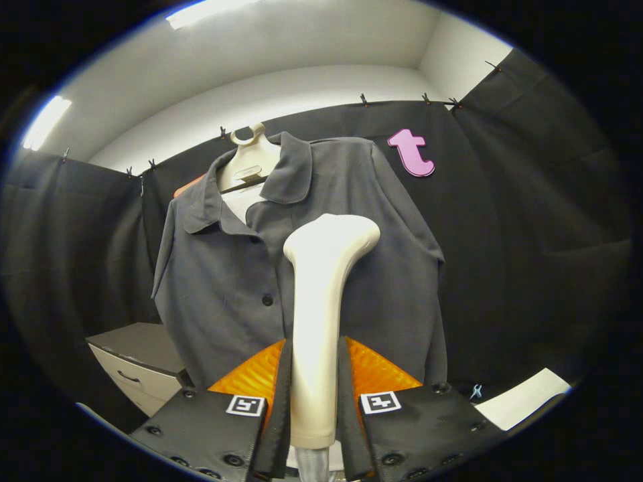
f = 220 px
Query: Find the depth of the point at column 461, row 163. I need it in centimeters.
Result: Approx. 90.3 cm
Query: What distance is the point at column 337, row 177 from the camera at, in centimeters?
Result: Approx. 30.8 cm
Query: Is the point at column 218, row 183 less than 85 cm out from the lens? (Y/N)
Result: Y
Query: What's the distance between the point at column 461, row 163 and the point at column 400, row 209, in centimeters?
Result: Approx. 99.0 cm
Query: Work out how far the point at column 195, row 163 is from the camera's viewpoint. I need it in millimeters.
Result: Approx. 1100 mm
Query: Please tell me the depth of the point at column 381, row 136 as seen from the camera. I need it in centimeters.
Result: Approx. 97.7 cm
